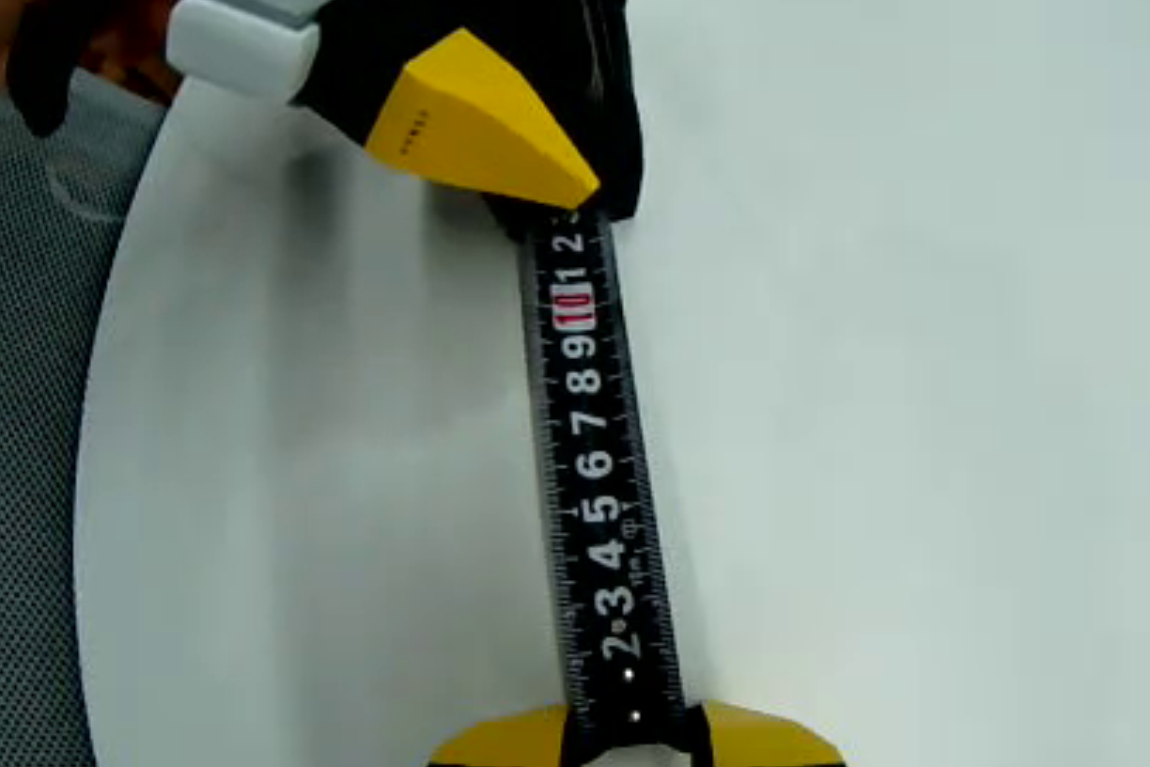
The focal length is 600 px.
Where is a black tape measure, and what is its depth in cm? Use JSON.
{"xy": [618, 652], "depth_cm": 11.4}
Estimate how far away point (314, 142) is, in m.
0.185
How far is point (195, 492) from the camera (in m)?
0.148
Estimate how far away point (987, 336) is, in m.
0.146
